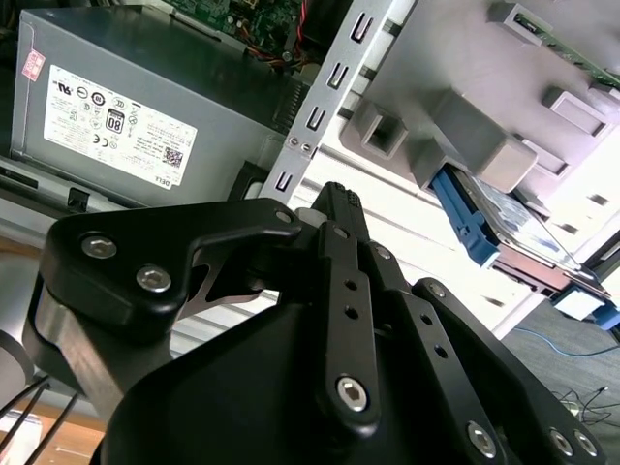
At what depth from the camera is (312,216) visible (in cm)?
13.6

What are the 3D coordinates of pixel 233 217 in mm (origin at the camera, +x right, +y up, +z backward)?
(-20, 4, -105)

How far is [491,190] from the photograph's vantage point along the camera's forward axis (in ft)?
1.086

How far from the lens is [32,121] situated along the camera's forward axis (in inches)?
8.07

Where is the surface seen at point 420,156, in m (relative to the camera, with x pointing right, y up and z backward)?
(0.106, 0.071, -0.364)

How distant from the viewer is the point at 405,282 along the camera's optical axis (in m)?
0.115

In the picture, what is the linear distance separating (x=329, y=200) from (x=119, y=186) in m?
0.142

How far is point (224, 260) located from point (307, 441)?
5.3cm

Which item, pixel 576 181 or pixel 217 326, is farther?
pixel 217 326

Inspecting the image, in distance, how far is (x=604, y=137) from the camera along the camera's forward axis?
34.8cm

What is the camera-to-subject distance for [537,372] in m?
1.713

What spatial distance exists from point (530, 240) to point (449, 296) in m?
0.184

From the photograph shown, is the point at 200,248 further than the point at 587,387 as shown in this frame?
No

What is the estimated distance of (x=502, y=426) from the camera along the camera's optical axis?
85mm

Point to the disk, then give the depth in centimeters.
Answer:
(504, 218), 27.7 centimeters

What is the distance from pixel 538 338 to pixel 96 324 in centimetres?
189.2

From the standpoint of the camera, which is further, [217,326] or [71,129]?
[217,326]

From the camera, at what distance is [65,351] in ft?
0.253
